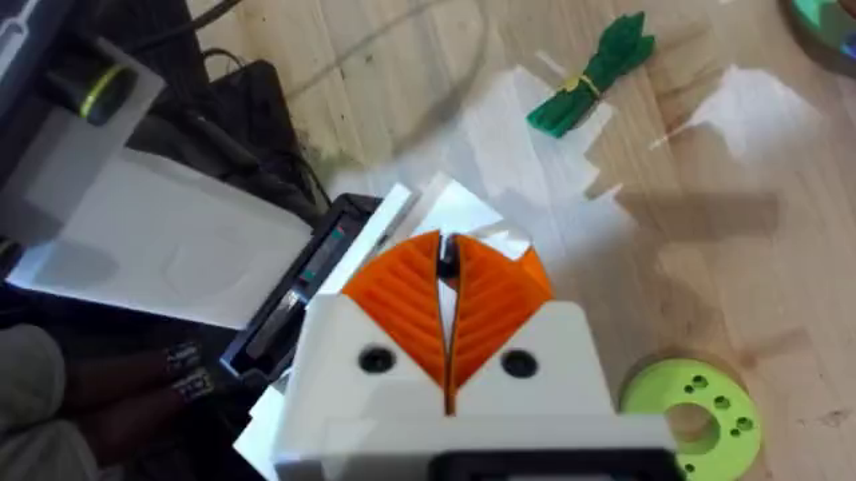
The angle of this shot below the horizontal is 72°.
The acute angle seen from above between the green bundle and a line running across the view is 43°.
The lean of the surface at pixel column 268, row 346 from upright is 39°.
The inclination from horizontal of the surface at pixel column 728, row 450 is 2°.
